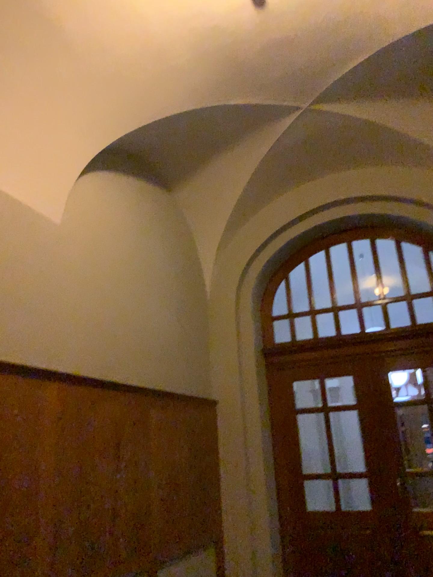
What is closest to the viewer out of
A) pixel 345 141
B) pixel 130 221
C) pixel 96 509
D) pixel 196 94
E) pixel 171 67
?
pixel 96 509

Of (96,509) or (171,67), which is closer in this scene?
(96,509)

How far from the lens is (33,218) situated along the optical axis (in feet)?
10.7

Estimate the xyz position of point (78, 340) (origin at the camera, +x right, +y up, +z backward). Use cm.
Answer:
(-98, -42, -347)

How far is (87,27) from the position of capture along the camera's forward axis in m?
3.21

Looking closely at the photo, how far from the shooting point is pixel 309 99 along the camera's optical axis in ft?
14.6

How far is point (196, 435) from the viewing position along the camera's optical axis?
4.87 meters

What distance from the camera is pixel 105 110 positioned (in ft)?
12.1

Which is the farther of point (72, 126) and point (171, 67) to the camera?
point (171, 67)

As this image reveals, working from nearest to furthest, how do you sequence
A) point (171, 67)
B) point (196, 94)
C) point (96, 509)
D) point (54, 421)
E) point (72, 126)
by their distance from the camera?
point (54, 421)
point (96, 509)
point (72, 126)
point (171, 67)
point (196, 94)

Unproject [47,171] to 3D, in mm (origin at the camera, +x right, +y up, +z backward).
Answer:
(-1186, 784, -3404)

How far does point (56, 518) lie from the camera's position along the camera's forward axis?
2932mm

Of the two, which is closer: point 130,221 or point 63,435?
point 63,435

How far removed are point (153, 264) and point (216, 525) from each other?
2.77 meters

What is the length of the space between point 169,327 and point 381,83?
296 centimetres

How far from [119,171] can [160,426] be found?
233 cm

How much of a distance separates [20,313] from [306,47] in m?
2.94

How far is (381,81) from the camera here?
4211 mm

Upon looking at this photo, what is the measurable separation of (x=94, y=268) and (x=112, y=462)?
147 centimetres

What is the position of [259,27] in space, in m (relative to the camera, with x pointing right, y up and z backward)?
(0.33, 1.92, -3.63)

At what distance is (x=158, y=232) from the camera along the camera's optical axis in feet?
16.3

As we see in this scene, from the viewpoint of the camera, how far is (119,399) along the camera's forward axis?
12.3 feet

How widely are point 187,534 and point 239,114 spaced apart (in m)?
3.89
